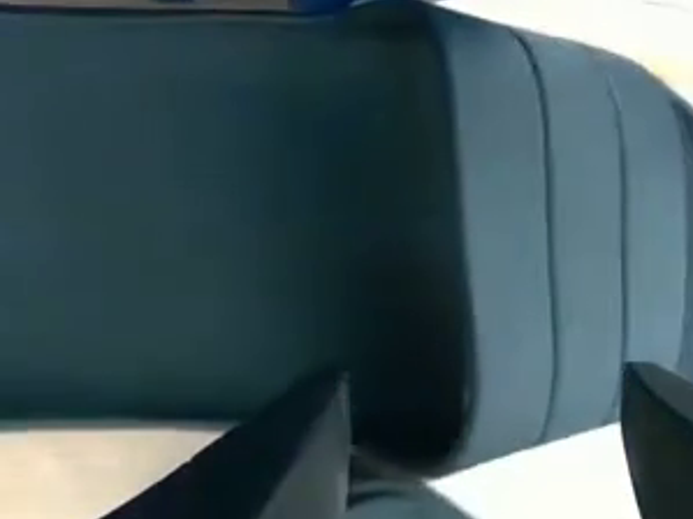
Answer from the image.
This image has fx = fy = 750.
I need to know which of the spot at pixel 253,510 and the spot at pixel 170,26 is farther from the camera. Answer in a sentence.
Between the spot at pixel 253,510 and the spot at pixel 170,26, the more distant from the lens is the spot at pixel 170,26.

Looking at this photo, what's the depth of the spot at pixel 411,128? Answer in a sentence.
In this image, the depth of the spot at pixel 411,128 is roughly 14.5 centimeters.

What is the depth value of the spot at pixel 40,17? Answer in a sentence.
The spot at pixel 40,17 sits 14.7 centimeters from the camera.

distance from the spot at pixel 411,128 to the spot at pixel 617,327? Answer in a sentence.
Measured point to point, the spot at pixel 411,128 and the spot at pixel 617,327 are 6.0 centimeters apart.

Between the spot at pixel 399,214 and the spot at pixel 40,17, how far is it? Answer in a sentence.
The 3D distance between the spot at pixel 40,17 and the spot at pixel 399,214 comes to 7.6 centimeters.

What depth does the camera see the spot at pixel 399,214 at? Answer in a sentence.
The spot at pixel 399,214 sits 14.8 centimeters from the camera.

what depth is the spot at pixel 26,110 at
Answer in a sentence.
The z-distance from the camera to the spot at pixel 26,110 is 14.6 centimeters.

